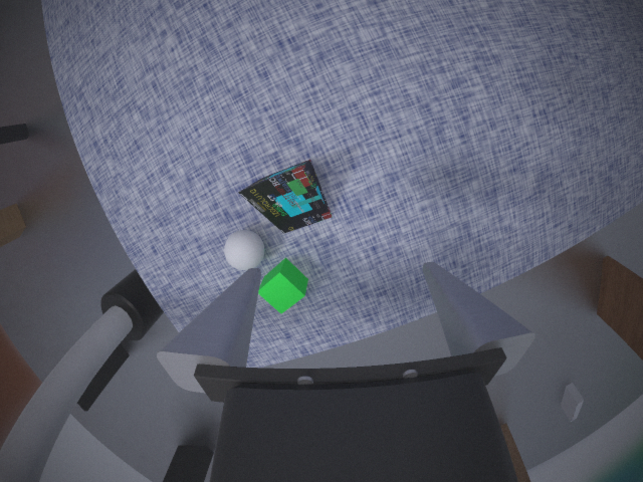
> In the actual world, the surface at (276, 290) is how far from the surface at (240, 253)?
0.05 metres
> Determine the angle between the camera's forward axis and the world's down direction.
21°
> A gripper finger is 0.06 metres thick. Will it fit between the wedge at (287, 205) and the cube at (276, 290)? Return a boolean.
False
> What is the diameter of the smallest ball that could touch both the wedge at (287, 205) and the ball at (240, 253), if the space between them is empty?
0.02 metres
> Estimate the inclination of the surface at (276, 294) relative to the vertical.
90°
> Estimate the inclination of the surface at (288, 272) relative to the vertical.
1°
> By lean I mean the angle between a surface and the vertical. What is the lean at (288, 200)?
42°
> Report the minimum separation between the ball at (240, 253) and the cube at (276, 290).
0.02 metres
